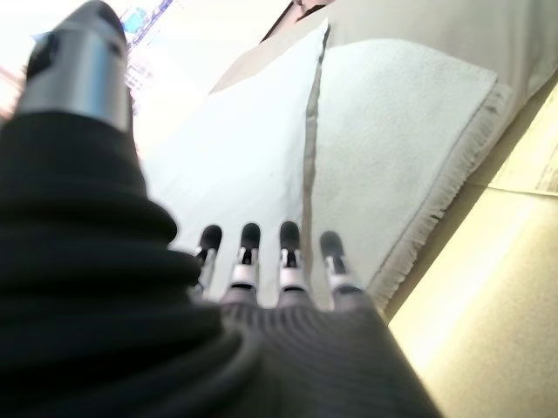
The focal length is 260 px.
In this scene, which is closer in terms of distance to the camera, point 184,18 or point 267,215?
point 267,215

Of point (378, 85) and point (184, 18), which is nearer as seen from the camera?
point (378, 85)

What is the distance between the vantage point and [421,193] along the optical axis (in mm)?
511

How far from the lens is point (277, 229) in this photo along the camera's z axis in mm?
514

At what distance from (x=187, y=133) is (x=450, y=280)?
37.16 inches

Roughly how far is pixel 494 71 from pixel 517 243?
37.5 centimetres

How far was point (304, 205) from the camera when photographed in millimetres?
537

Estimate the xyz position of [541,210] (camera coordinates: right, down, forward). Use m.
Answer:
(0.644, 0.001, 0.575)

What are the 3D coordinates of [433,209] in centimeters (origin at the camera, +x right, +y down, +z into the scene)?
(34.9, -0.1, 51.3)

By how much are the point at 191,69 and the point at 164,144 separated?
2715 mm

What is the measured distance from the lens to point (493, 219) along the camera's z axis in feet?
1.98

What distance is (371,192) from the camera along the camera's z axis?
538 mm

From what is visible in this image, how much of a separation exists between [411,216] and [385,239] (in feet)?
0.21

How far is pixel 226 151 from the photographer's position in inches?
29.63

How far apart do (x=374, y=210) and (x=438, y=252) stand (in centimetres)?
17.3

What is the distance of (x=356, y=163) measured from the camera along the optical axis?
1.817 feet

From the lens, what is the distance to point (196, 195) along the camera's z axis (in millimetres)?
736

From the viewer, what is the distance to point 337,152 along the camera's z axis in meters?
0.57

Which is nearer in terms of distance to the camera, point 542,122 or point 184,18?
point 542,122

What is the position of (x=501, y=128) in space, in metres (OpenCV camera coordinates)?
(0.471, -0.157, 0.495)

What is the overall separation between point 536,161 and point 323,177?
1.646 ft
